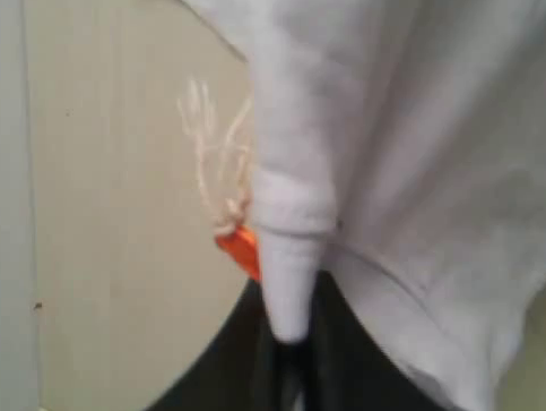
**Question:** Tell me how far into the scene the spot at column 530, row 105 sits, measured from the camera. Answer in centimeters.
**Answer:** Close to 26.1 cm.

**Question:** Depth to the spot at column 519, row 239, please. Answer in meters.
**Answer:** It's 0.284 m away.

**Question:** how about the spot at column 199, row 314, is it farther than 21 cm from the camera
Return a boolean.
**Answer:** true

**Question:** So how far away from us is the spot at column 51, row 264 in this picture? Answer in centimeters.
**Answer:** About 51.8 cm.

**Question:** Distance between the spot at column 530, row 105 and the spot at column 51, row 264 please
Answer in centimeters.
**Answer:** Just about 42.4 cm.

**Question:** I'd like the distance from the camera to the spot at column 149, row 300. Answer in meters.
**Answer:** Around 0.465 m.

